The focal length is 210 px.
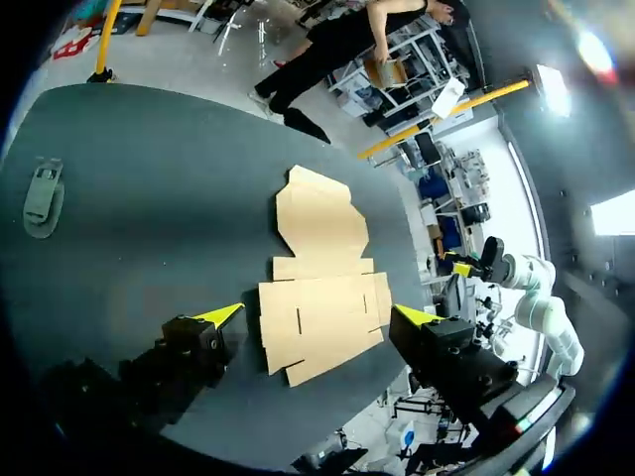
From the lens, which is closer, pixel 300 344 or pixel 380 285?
pixel 300 344

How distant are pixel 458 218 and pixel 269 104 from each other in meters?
3.911

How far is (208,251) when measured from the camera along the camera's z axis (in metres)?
0.245

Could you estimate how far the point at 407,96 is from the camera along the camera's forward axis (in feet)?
9.033

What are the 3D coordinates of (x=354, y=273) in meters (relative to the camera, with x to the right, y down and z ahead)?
(0.077, 0.088, 0.448)

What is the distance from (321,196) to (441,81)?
3.643 metres

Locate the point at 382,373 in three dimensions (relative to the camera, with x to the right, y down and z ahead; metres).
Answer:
(0.164, 0.366, 0.438)

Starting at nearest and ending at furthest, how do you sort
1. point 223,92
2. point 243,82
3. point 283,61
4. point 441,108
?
point 441,108 < point 223,92 < point 243,82 < point 283,61

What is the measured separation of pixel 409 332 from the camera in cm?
9.3

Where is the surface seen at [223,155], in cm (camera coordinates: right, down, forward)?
(-15.2, -12.4, 29.4)

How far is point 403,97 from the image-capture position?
2785 mm

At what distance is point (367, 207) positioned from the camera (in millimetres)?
573

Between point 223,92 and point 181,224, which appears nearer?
point 181,224

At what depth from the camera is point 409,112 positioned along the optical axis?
311.9 centimetres

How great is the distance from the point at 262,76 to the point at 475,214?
426.3 centimetres

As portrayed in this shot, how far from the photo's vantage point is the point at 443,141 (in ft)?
12.572

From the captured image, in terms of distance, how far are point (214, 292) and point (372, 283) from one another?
36.9cm

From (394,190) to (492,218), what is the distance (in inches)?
169.12

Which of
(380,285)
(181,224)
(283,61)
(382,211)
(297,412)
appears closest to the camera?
(181,224)

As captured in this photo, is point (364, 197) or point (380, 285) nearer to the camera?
point (380, 285)

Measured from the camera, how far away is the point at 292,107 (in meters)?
1.704

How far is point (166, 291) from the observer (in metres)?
0.191

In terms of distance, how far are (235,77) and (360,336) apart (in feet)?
6.495
